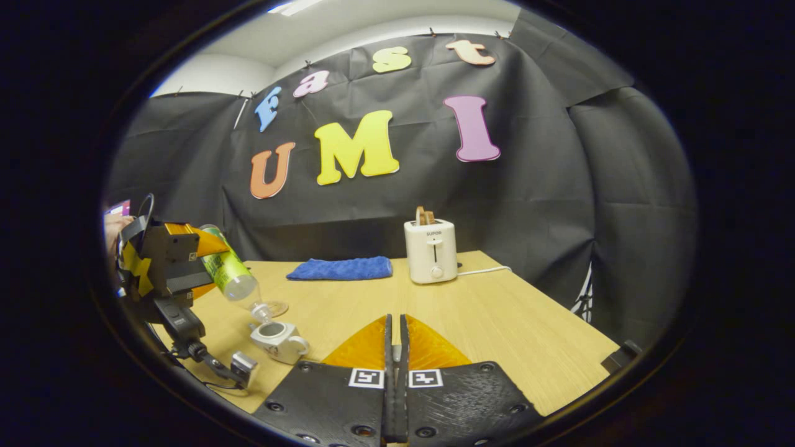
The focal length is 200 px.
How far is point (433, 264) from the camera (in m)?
0.475
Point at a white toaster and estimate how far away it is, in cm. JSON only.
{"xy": [429, 238], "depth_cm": 46.7}
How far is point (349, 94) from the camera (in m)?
0.695
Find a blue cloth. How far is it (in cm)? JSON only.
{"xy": [365, 267], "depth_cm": 62.2}
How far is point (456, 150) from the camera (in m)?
0.615
